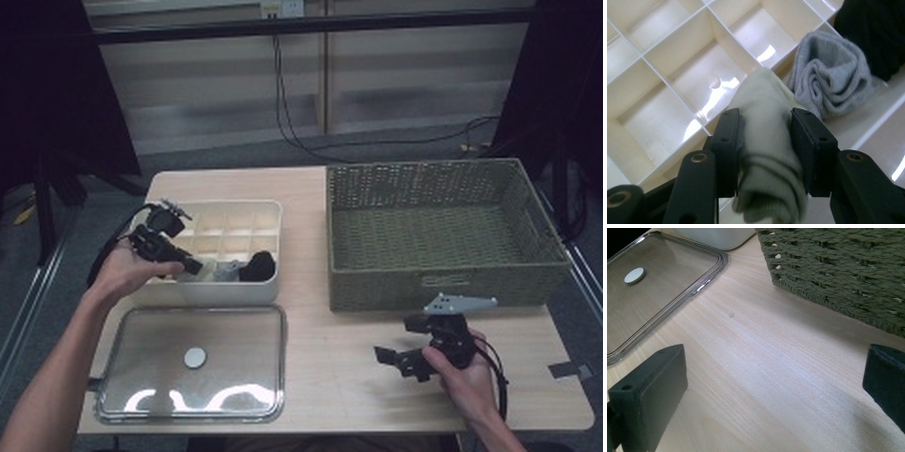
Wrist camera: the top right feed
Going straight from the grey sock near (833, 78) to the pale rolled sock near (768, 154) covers 61 mm.
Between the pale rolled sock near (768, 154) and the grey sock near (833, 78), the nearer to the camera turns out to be the pale rolled sock.
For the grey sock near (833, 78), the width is 55 mm.
